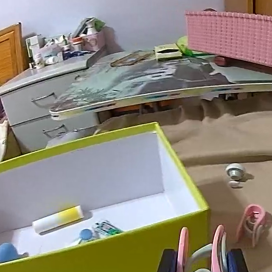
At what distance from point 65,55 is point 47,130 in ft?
1.15

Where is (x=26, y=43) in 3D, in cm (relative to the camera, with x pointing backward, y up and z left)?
(-121.3, 49.2, 58.6)

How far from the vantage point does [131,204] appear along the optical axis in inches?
12.13

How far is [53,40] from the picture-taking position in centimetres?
122.0

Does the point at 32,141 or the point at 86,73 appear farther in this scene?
the point at 32,141

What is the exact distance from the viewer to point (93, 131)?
529mm

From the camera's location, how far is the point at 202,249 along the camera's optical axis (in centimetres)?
10.6

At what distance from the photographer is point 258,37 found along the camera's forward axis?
0.44 meters

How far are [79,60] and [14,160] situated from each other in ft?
2.62

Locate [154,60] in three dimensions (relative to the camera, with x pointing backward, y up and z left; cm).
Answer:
(-73.1, 21.8, -4.5)

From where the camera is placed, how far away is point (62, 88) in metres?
0.96

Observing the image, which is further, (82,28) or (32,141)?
(82,28)

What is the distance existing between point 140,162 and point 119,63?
0.52m

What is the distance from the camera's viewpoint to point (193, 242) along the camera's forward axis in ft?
0.52

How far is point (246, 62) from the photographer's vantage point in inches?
22.57

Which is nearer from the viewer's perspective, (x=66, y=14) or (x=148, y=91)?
(x=148, y=91)

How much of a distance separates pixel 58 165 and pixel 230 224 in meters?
0.20
